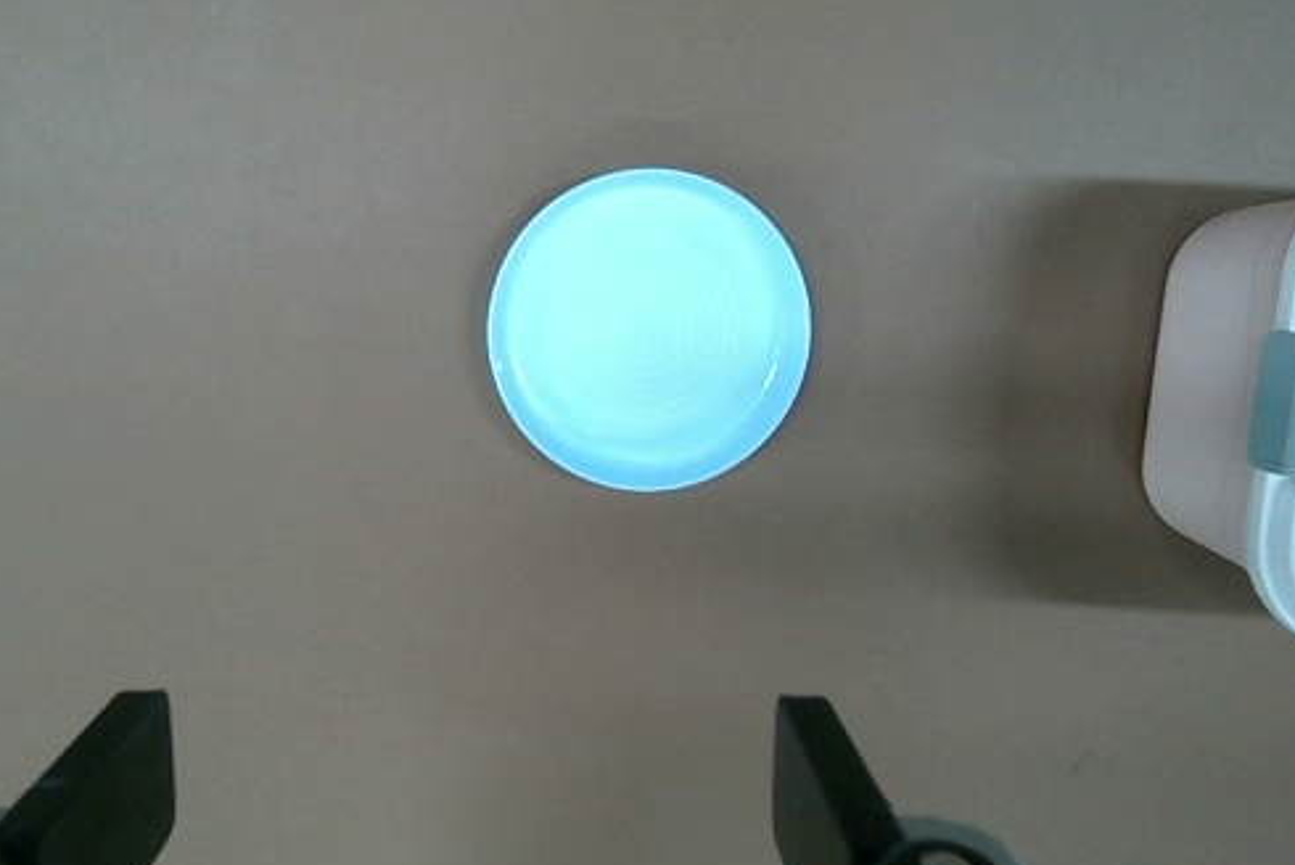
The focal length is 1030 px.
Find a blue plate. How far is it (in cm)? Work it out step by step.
Position in the image: (648, 316)
Edges: (490, 330), (810, 330)
Size in pixels = 810 - 490 = 320 px
True size ≈ 18.5 cm
Depth = focal length × true size / size in pixels = 1030 × 18.5 / 320 = 59.5 cm
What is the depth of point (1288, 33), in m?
0.591
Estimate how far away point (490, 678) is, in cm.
63.3
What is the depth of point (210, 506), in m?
0.620
